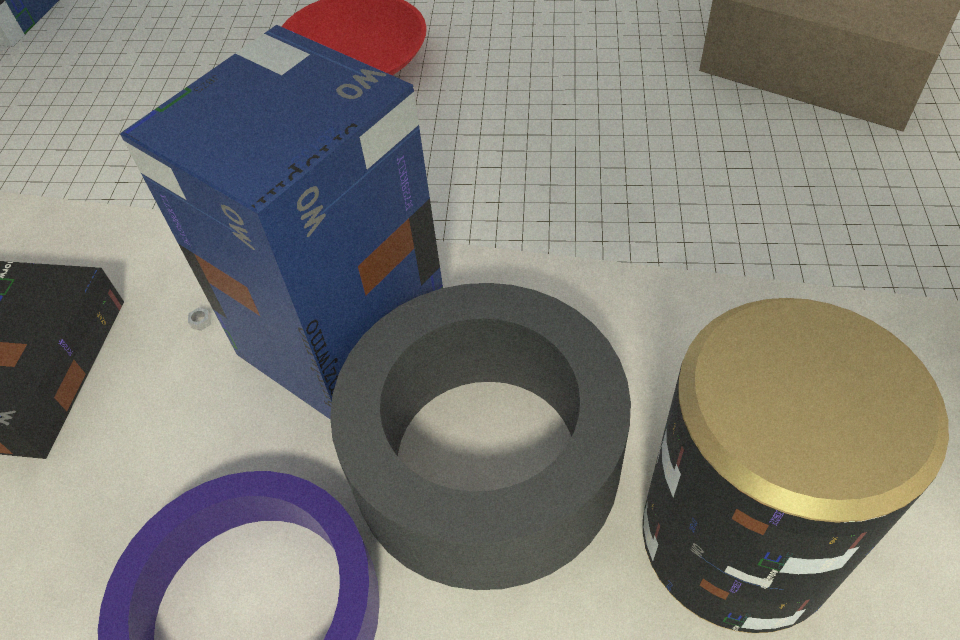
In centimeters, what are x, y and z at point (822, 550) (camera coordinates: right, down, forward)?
(9.6, 6.5, 22.6)

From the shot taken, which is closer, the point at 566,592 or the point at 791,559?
the point at 791,559

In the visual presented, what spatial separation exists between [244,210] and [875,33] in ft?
1.15

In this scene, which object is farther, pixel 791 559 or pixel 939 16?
pixel 939 16

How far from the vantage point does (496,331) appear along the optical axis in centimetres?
33.4

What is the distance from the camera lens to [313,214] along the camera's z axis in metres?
0.27

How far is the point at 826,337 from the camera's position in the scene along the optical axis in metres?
0.24

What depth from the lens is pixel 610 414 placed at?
29.8 centimetres

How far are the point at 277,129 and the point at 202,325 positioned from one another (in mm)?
153

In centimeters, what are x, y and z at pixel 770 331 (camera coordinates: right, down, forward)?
(8.7, 0.3, 24.1)

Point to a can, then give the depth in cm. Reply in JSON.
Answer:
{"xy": [786, 460], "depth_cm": 21.6}

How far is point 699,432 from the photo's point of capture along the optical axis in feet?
0.74

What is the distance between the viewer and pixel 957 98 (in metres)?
0.47

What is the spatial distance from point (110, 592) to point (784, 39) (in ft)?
1.40

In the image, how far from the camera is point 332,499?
12.20 inches

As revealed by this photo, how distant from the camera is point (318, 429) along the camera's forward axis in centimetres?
35.6

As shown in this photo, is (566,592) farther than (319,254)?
Yes

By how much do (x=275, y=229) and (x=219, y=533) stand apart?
142mm
